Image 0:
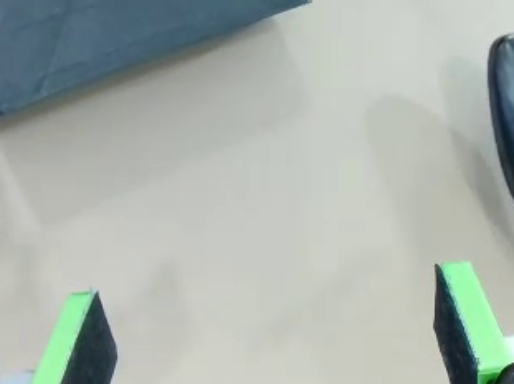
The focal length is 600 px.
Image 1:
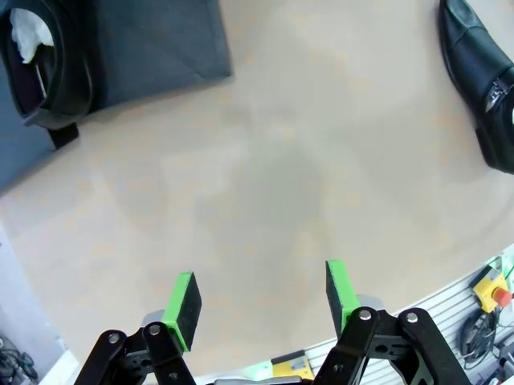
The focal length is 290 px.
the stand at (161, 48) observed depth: 25.0 centimeters
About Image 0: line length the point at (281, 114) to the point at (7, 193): 20.0 centimeters
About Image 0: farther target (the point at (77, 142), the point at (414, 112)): the point at (414, 112)
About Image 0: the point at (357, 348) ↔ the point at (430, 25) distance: 28.0 centimeters
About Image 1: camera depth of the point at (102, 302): 37.7 centimeters
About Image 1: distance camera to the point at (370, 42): 31.5 centimeters
